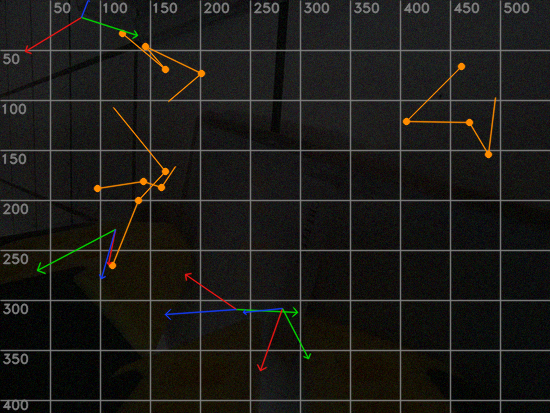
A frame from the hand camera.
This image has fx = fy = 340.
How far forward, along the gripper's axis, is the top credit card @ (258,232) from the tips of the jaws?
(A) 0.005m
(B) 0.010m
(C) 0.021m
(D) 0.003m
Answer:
C
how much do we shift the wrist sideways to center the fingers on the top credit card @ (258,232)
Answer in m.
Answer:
left 0.007m
